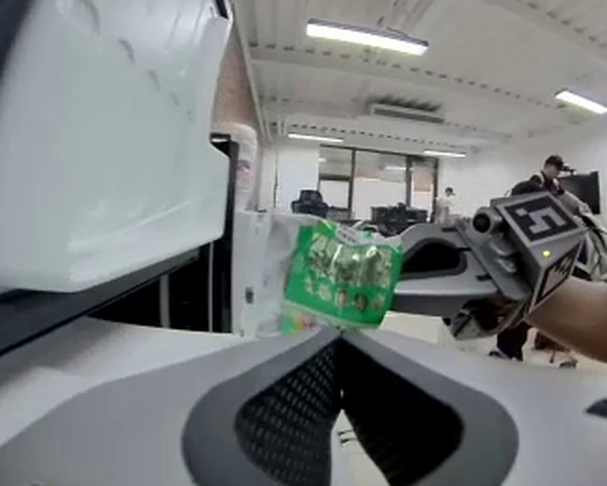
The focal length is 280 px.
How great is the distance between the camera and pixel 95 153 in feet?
0.564

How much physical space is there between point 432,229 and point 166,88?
299 mm

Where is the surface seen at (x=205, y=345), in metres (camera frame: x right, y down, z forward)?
(-0.085, 0.090, 0.240)

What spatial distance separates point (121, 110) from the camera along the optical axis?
0.191m

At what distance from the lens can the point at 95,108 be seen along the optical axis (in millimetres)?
159

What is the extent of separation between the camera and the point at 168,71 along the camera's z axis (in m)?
0.249

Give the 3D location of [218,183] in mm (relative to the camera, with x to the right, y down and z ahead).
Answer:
(-132, -90, 424)

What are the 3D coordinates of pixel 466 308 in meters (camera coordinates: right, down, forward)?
(0.130, 0.057, 0.208)

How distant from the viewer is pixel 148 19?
0.598ft

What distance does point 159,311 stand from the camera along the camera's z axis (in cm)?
42.4

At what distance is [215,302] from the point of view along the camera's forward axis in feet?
2.577

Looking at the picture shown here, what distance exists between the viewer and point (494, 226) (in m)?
0.201

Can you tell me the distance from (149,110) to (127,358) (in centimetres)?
21.5

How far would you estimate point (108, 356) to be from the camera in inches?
7.51

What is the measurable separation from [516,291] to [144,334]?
30.8cm
